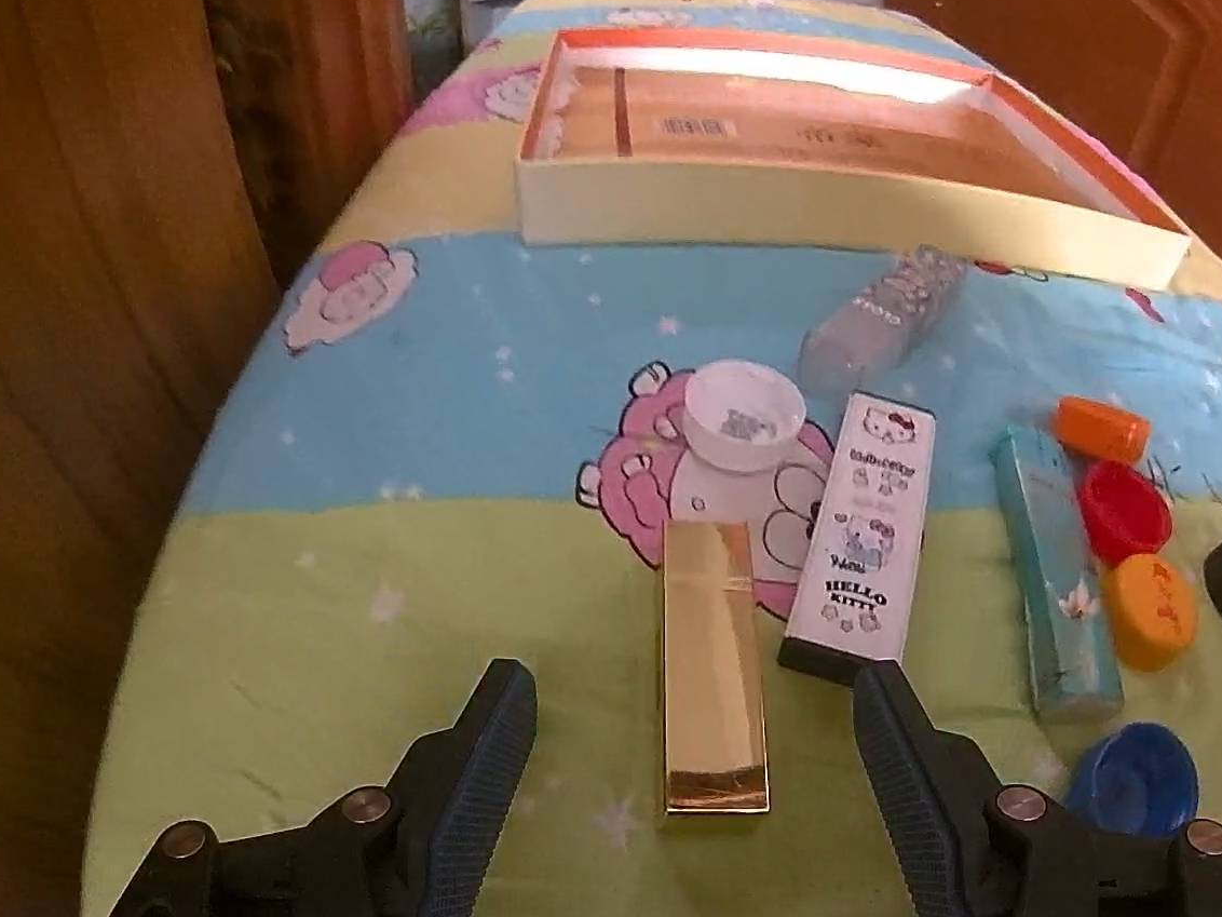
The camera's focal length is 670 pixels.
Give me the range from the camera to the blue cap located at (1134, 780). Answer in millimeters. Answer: 112 mm
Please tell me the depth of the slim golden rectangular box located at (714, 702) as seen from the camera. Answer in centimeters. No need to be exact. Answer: 11 cm
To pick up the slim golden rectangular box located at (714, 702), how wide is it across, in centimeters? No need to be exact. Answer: 2 cm
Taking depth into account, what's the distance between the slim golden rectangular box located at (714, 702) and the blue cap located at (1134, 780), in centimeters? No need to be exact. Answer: 9 cm
